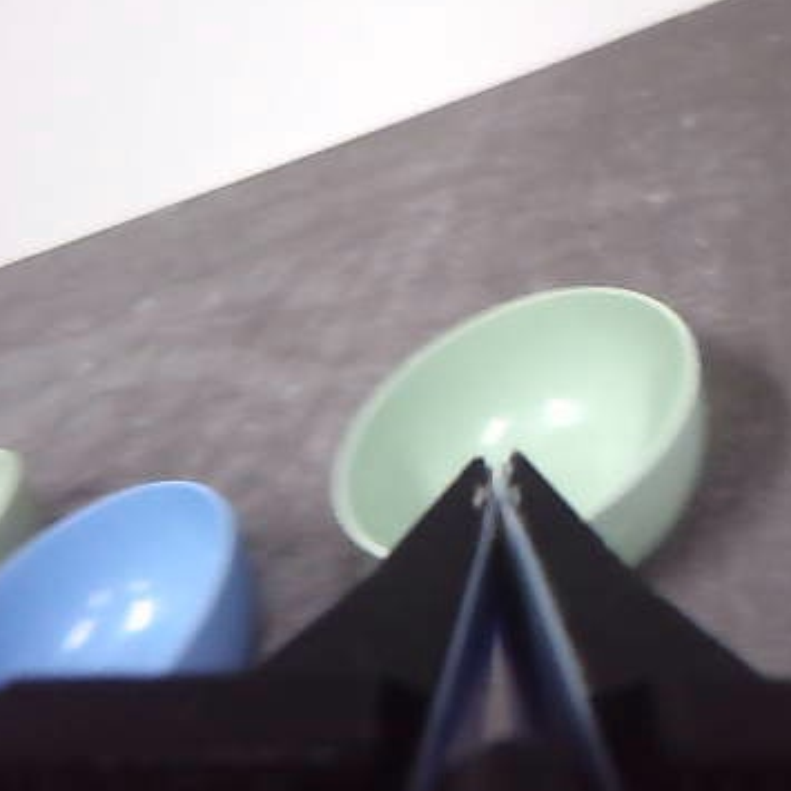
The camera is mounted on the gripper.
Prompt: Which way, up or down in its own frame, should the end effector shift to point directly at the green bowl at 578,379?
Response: down

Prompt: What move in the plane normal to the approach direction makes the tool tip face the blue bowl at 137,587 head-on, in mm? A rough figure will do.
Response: left by 152 and down by 199

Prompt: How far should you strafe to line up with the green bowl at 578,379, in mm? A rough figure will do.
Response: right by 32

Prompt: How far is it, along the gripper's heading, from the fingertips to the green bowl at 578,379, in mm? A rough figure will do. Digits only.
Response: 247

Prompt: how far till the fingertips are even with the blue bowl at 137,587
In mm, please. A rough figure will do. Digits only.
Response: 236

